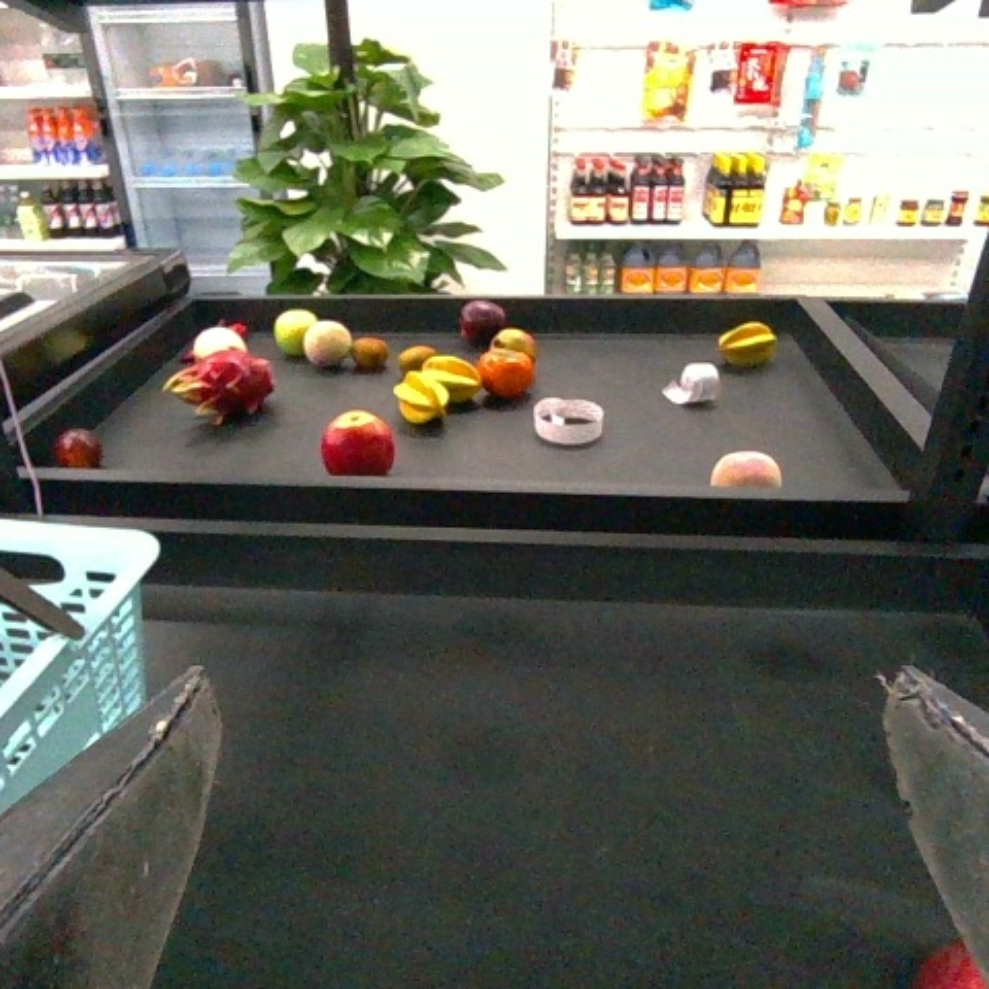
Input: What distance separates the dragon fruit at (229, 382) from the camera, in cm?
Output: 120.8 cm.
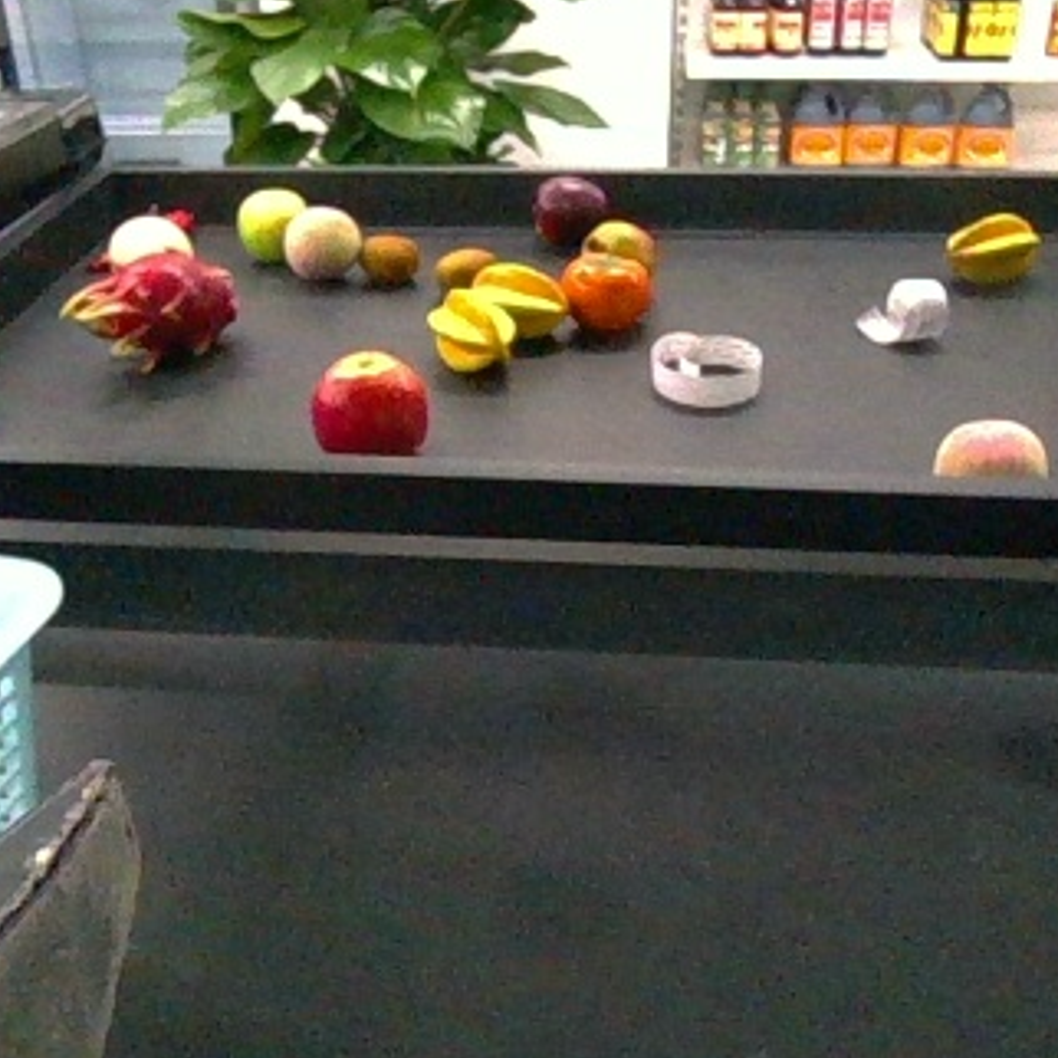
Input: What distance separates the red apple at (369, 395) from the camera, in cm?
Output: 103.2 cm.
